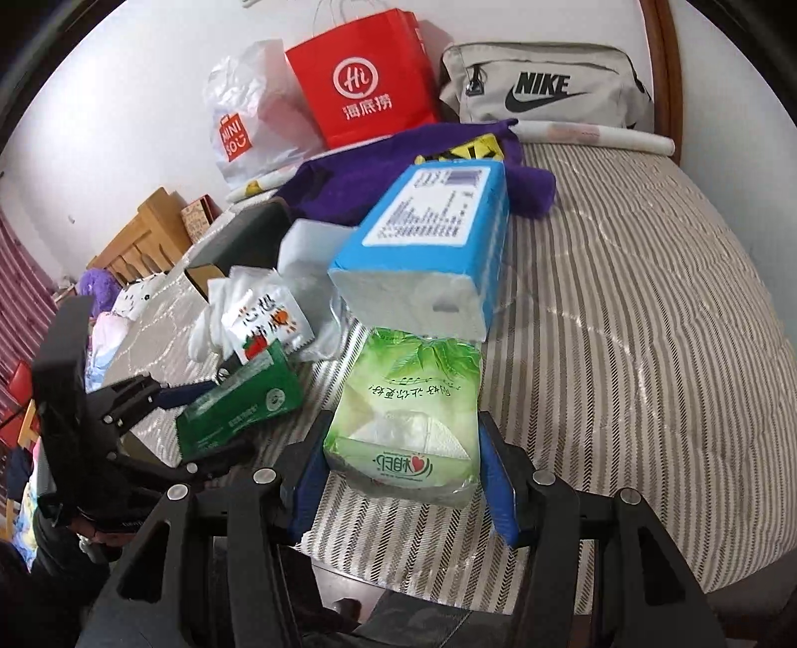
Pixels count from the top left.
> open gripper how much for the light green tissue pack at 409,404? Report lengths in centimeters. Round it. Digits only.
5
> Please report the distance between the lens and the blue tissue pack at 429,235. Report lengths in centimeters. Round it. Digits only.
17
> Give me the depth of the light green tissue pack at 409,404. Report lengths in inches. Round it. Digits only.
4
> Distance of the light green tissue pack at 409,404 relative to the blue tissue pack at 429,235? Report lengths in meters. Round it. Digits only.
0.10
